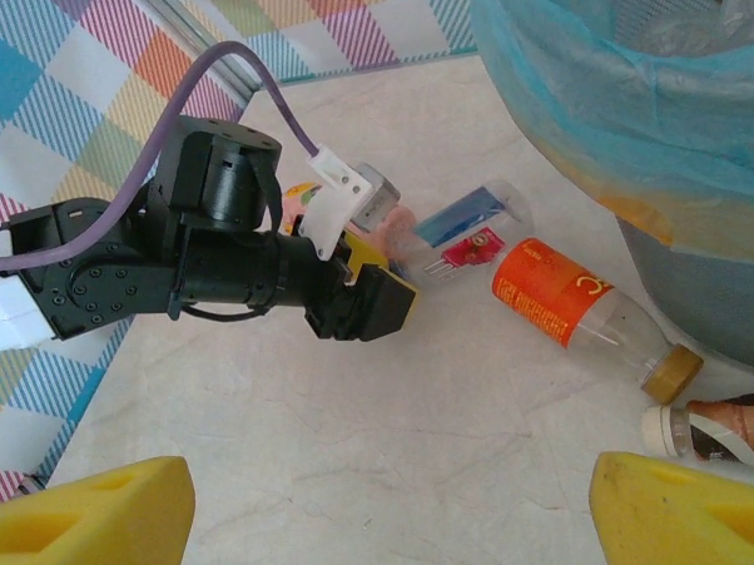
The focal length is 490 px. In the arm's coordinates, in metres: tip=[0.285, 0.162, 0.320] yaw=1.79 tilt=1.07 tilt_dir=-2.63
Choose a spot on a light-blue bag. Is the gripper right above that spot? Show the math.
Light-blue bag: at (586, 112)
Spot straight below the gripper: (608, 555)
Offset right in the image ≈ 0.054 m (as if seen from straight overhead; perspective puts the point's pixel left of the landing spot)
Offset up in the image ≈ 0.121 m
Image right, in the arm's axes = (cos(yaw), sin(yaw)) = (cos(1.79), sin(1.79)) = (-0.217, 0.976)
Image up, in the arm's axes = (-sin(yaw), cos(yaw)) = (-0.976, -0.217)
Move = offset right × image right + offset up × image up = 0.054 × (-0.217, 0.976) + 0.121 × (-0.976, -0.217) = (-0.130, 0.026) m
Goal = tip + move = (0.285, 0.162) + (-0.130, 0.026) = (0.155, 0.188) m
Distance to move = √((-0.130)² + 0.026²) = 0.133 m
Lined up (within 0.02 m)? 0.133 ≥ 0.02, so no
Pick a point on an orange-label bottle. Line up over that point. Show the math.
Orange-label bottle: at (551, 290)
Spot straight below the gripper: (608, 555)
Offset right in the image ≈ 0.006 m (as if seen from straight overhead; perspective puts the point's pixel left of the landing spot)
Offset up in the image ≈ 0.171 m
Image right, in the arm's axes = (cos(yaw), sin(yaw)) = (cos(1.79), sin(1.79)) = (-0.217, 0.976)
Image up, in the arm's axes = (-sin(yaw), cos(yaw)) = (-0.976, -0.217)
Move = offset right × image right + offset up × image up = 0.006 × (-0.217, 0.976) + 0.171 × (-0.976, -0.217) = (-0.168, -0.031) m
Goal = tip + move = (0.285, 0.162) + (-0.168, -0.031) = (0.117, 0.131) m
Distance to move = √((-0.168)² + (-0.031)²) = 0.171 m
Lined up before moving (within 0.02 m)? 0.171 ≥ 0.02, so no
